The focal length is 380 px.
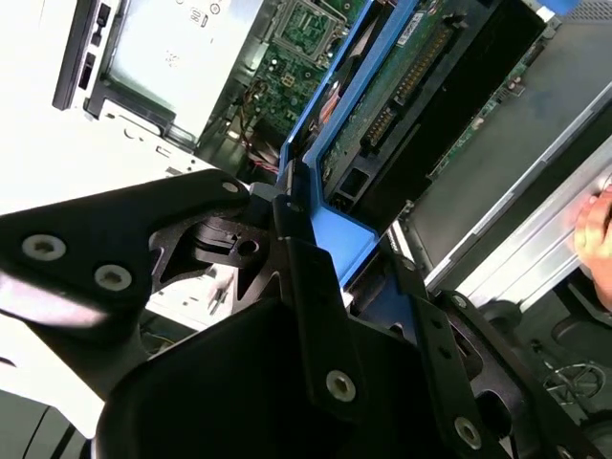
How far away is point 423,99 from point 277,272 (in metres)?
0.074

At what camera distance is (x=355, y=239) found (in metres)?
0.136

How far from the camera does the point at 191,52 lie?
263mm

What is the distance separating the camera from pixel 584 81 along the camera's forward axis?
0.317 m

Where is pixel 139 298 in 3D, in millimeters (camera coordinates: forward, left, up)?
(67, 29, -13)

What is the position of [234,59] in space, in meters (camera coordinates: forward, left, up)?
(0.265, 0.049, 0.118)

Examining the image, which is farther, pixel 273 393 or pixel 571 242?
pixel 571 242

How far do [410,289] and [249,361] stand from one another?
2.48 inches

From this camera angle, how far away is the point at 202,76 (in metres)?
0.271

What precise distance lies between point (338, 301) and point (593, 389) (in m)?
1.944

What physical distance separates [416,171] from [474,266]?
0.758 feet

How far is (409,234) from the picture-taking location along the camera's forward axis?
45.1 centimetres

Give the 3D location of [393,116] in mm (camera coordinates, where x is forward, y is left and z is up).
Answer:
(127, -30, 37)

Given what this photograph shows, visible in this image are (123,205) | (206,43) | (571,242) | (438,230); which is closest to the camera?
(123,205)

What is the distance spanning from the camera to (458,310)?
11.8cm

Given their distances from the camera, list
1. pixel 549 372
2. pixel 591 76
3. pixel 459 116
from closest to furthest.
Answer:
pixel 459 116 < pixel 591 76 < pixel 549 372

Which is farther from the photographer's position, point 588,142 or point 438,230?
point 438,230

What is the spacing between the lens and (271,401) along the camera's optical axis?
0.065m

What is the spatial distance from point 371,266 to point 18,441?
48.44 inches

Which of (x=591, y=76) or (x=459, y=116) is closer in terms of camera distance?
(x=459, y=116)

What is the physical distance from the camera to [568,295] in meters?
0.928

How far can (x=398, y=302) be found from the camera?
11.1 cm
